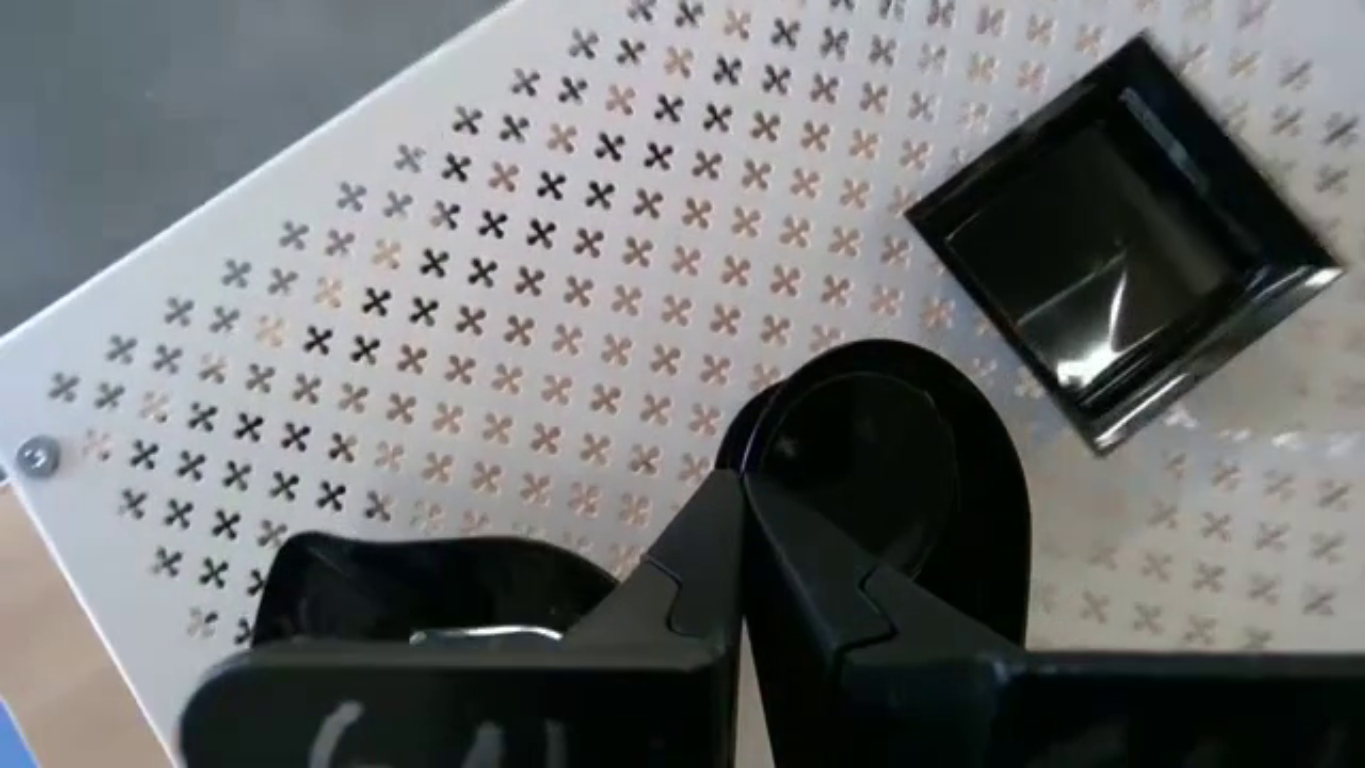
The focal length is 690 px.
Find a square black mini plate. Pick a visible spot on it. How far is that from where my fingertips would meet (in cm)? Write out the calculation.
Where the fingertips would meet: at (751, 510), depth ≈ 11.0 cm
Square black mini plate: at (1112, 231), depth ≈ 14.6 cm
Forward = object depth − fingertip depth = 14.6 − 11.0 = 3.6 cm
Right of the fingertips ≈ 8.0 cm
Down from the fingertips ≈ -5.3 cm
Distance = √(forward² + right² + down²) = √(3.6² + 8.0² + (-5.3)²) = 10.2 cm
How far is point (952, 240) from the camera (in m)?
0.147
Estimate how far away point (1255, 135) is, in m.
0.149
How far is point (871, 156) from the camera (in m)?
0.154
